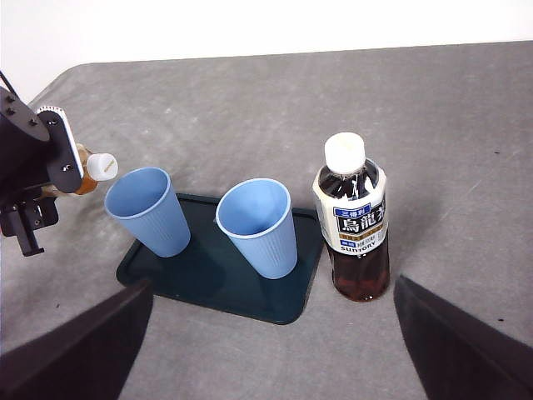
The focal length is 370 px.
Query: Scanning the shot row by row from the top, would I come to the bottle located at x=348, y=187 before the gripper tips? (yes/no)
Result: Yes.
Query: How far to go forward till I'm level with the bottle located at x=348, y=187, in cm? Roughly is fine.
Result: The approach-axis offset between the TCP and the bottle located at x=348, y=187 is 18 cm.
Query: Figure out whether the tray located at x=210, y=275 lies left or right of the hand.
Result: Aligning the TCP with the tray located at x=210, y=275 requires a shift to the left.
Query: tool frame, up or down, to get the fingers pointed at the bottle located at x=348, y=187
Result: In the tool frame, pointing straight at the bottle located at x=348, y=187 requires the gripper to move down.
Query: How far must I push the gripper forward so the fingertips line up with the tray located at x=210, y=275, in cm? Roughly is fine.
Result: Looking down the gripper's axis, the fingertips are behind the tray located at x=210, y=275 by 31 cm.
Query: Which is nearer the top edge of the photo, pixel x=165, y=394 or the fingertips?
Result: The fingertips are closer to the top edge than pixel x=165, y=394.
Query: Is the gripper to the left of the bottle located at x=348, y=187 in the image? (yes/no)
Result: yes
